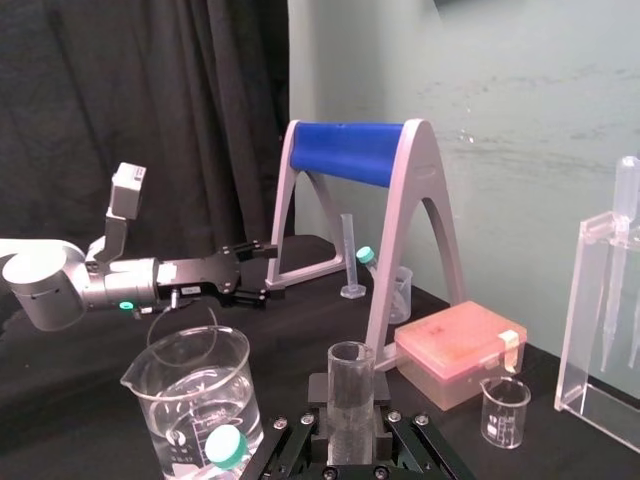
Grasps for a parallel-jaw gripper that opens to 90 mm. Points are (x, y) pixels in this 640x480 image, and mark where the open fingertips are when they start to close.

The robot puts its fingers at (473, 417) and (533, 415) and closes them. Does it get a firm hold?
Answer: Yes

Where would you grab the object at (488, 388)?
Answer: [[468, 407], [541, 424]]

